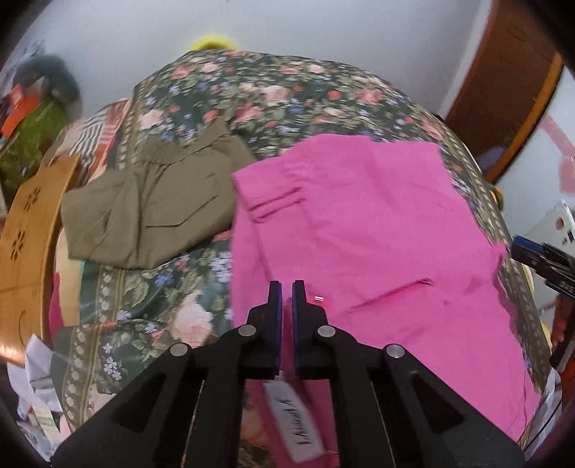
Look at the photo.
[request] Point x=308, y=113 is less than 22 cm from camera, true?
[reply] no
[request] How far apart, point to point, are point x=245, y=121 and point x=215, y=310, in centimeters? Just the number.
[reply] 33.6
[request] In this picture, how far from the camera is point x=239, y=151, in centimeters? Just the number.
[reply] 26.7
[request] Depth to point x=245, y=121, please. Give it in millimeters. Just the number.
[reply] 368
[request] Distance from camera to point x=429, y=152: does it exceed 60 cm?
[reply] no
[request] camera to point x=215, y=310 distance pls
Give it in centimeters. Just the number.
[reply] 17.0
